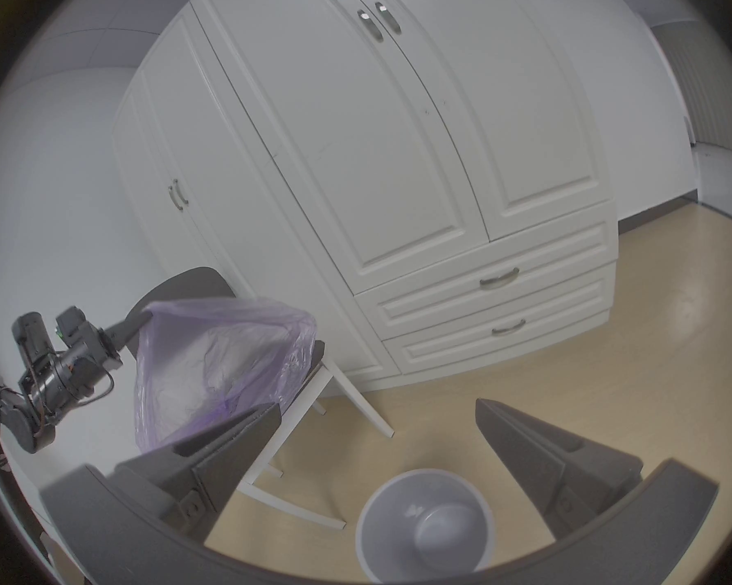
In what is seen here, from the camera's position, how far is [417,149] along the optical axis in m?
0.409

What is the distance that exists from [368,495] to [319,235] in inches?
30.14

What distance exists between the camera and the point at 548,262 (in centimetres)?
44.4

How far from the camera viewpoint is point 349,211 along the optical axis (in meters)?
0.508

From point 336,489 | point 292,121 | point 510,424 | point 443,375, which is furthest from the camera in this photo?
point 443,375

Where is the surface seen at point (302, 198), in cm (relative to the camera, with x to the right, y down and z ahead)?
(-16.5, -24.2, 51.2)

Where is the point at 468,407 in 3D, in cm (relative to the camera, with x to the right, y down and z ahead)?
(32.5, 36.5, 57.9)

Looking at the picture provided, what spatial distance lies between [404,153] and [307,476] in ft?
3.424

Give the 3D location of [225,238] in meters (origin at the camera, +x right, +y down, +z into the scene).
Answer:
(-0.462, -0.178, 0.615)

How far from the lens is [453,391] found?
662 millimetres

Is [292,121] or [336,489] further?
[336,489]

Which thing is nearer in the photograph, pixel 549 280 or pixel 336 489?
pixel 549 280

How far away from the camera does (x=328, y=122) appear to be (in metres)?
0.409

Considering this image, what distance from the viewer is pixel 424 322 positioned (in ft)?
2.026

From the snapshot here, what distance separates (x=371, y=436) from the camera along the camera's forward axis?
2.172 feet

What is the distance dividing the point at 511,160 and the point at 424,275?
0.353m

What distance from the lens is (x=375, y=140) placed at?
41.5 cm

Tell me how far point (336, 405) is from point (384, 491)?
0.626 meters

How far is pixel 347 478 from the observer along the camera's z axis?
1.792 ft

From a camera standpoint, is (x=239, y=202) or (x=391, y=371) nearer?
(x=239, y=202)

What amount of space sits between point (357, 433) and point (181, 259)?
3.252 ft

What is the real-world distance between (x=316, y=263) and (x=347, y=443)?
25.49 inches

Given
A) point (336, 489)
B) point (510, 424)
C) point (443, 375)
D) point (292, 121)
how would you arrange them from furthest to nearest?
point (443, 375) > point (336, 489) > point (292, 121) > point (510, 424)
